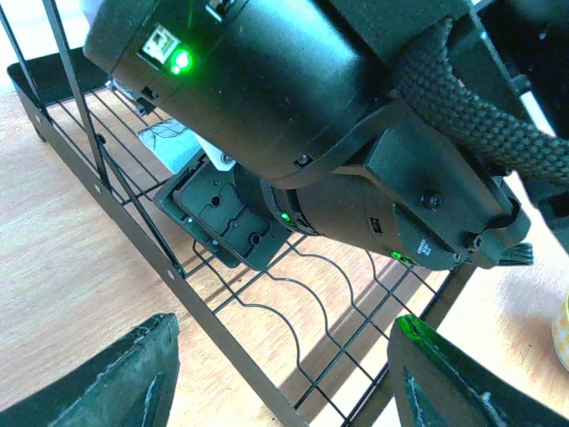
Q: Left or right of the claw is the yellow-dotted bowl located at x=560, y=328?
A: right
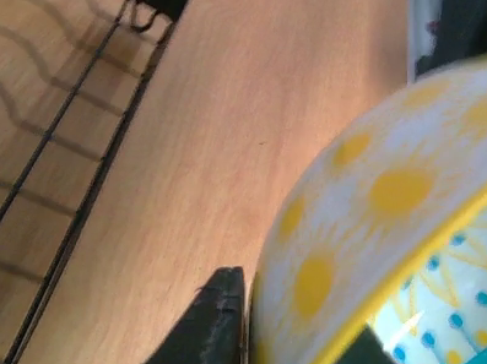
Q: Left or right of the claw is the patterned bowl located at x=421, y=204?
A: right
